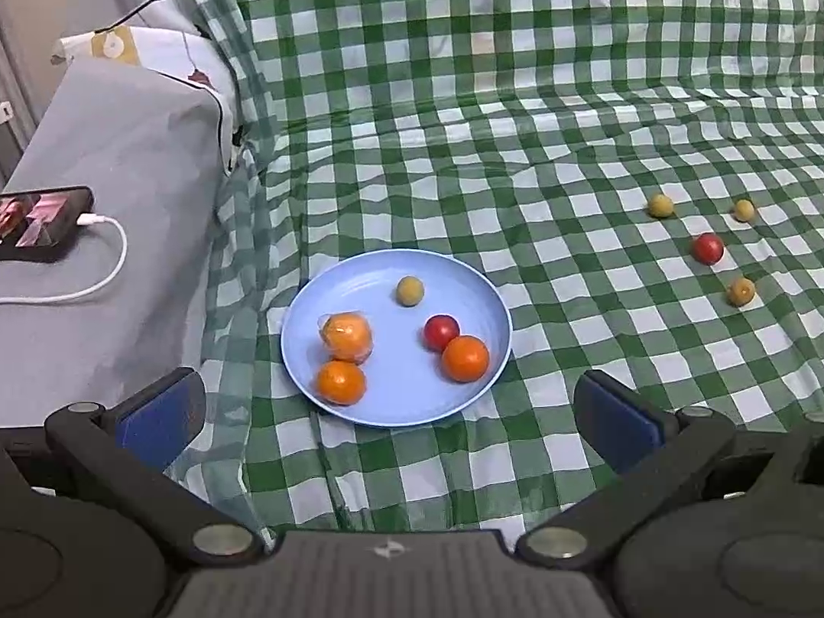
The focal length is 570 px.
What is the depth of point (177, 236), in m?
0.489
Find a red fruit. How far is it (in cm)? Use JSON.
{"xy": [440, 333], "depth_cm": 46.5}
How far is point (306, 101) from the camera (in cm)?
75.8
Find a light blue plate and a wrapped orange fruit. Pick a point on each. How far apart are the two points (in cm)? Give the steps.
Light blue plate: pixel (377, 406), depth ≈ 43.4 cm
Wrapped orange fruit: pixel (347, 336), depth ≈ 42.6 cm
Offset across the image ≈ 6.2 cm
Depth offset = 43.4 − 42.6 = 0.8 cm
Straight-line distance = √(offset across the image² + depth offset²) = √(6.2² + 0.8²) = 6.3 cm
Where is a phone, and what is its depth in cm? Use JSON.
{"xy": [11, 223], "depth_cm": 37.5}
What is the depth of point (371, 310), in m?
0.514
